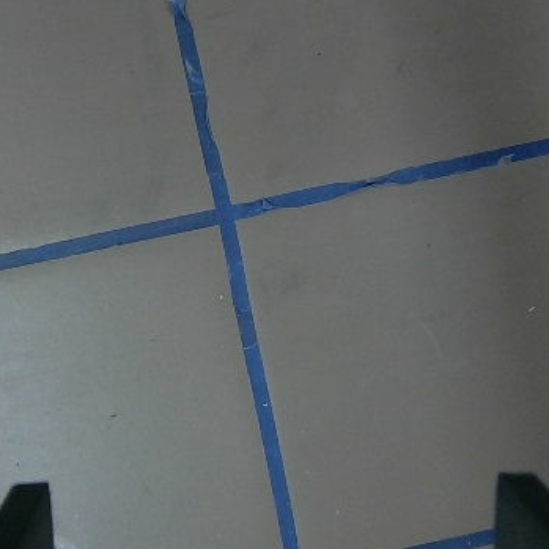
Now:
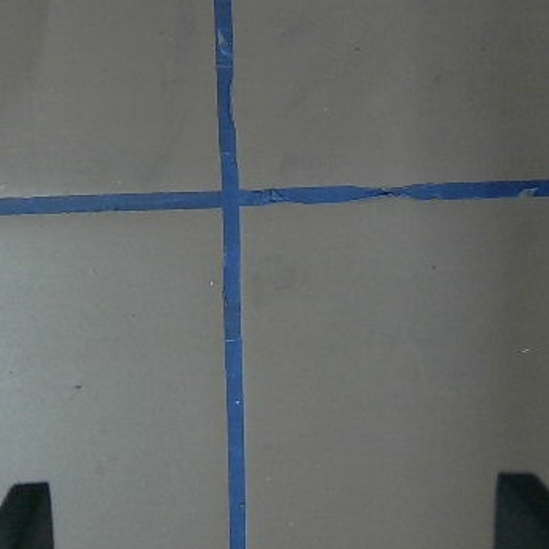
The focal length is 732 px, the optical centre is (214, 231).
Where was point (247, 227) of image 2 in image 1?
[245, 238]
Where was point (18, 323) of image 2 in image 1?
[46, 366]
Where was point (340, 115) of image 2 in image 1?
[314, 118]
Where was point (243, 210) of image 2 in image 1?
[238, 223]
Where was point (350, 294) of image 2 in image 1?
[353, 285]
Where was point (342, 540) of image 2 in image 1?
[388, 519]
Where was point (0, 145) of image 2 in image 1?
[2, 202]
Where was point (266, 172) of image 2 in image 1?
[254, 184]
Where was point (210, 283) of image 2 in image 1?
[219, 298]
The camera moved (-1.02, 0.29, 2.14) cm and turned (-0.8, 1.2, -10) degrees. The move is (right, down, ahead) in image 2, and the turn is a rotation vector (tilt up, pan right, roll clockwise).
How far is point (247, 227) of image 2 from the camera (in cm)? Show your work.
Match in image 1: (245, 238)
Lens distortion: small
With the camera's turn undone = (245, 238) rotated by (0.8, -1.2, 10) degrees = (229, 232)
Shift in x = 229 - 247 = -18 px
Pixels from centre = 229 - 214 = 15 px
Depth = (focal length * move right - pixels from centre * move ahead) / shift = (732 * (-1.02) - 15 * 2.14) / (-18) = (-746.64 - 32.1) / (-18) = -778.74 / (-18) = 43.3 cm
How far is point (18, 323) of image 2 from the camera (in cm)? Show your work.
Match in image 1: (46, 366)
Lens distortion: small
With the camera's turn undone = (46, 366) rotated by (0.8, -1.2, 10) degrees = (10, 324)
Shift in x = 10 - 18 = -8 px, too small to triangulate
Depth ~ 43.2 cm
